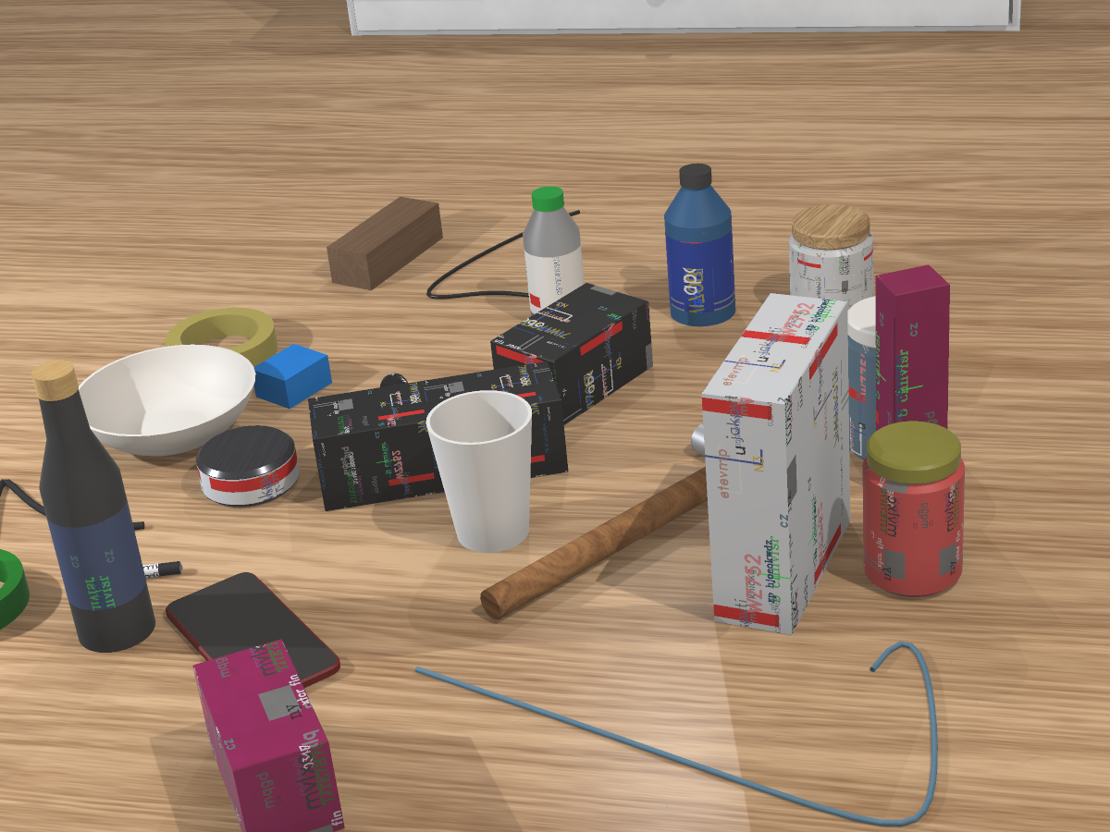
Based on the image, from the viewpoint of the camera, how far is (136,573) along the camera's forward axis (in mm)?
1470

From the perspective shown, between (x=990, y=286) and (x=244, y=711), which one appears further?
(x=990, y=286)

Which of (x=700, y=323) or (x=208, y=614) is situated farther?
(x=700, y=323)

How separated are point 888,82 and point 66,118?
104.6 cm

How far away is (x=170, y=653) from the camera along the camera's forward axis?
1475 mm

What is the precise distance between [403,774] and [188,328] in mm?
705

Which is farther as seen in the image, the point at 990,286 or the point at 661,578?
the point at 990,286

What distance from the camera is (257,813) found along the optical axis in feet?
4.117

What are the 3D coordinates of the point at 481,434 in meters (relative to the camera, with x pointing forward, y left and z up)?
(1.573, 0.060, -0.015)

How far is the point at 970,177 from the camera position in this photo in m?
2.100

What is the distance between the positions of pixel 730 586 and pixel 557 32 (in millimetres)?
1360

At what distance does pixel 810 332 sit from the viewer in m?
1.411

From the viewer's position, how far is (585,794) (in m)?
1.296

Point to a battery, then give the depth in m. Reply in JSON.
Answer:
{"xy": [163, 569], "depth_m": 1.560}

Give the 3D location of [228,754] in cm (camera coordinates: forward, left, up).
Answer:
(124.6, 21.0, -21.8)

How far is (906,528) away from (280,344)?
2.395 ft

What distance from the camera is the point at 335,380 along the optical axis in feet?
5.994

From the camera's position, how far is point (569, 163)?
2.230m
